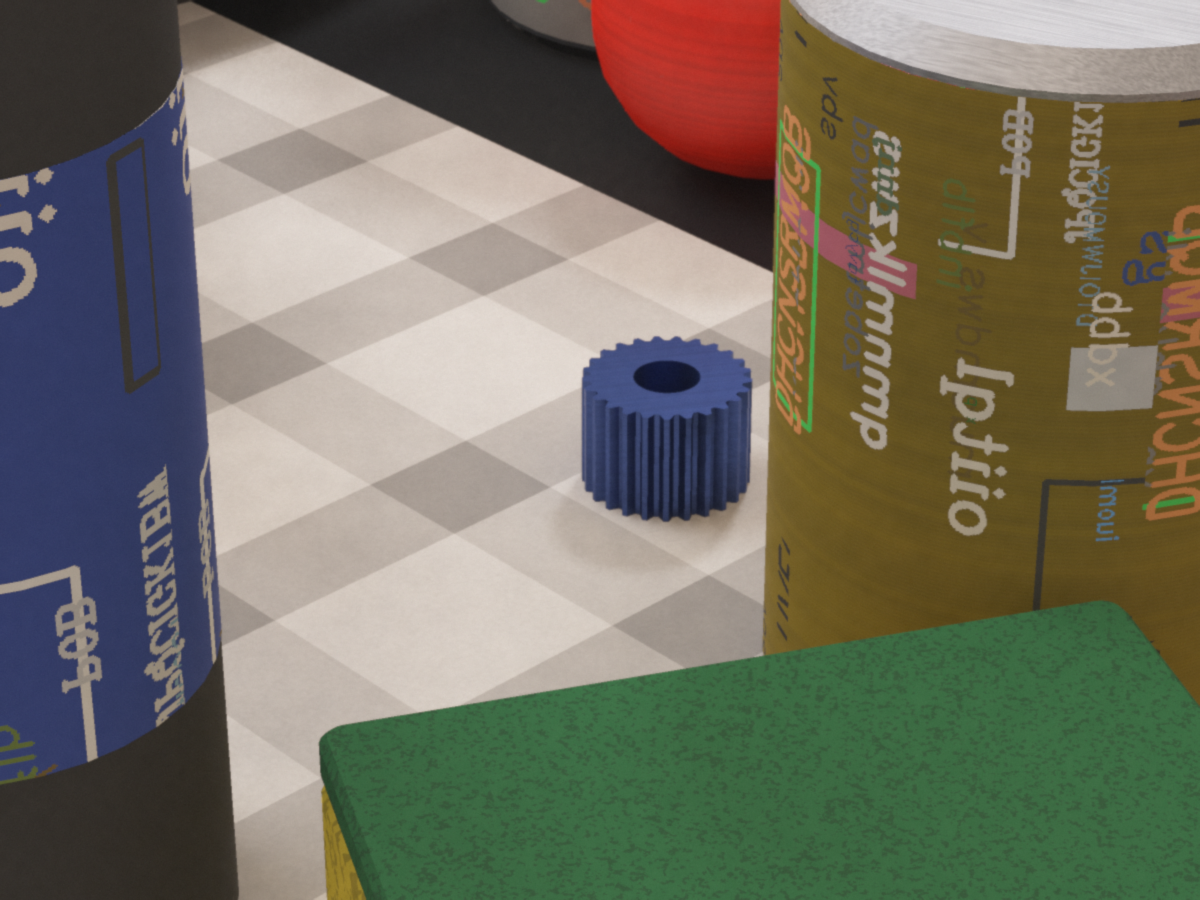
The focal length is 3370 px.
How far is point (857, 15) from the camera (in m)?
0.402
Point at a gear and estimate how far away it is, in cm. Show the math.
Location: (666, 428)
Opposite edges: (581, 429), (750, 429)
Size in pixels = 750 - 581 = 169 px
Actual size ≈ 2.6 cm
Depth = focal length * actual size / size in pixels = 3370 * 2.6 / 169 = 51.8 cm
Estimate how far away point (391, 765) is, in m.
0.385
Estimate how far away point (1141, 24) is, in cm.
39.5
